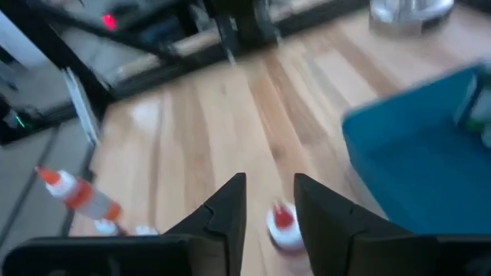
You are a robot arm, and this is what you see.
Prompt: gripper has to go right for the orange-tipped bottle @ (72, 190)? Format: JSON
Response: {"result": false}

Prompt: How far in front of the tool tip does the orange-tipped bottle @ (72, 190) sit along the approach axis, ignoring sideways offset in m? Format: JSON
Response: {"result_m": 0.16}

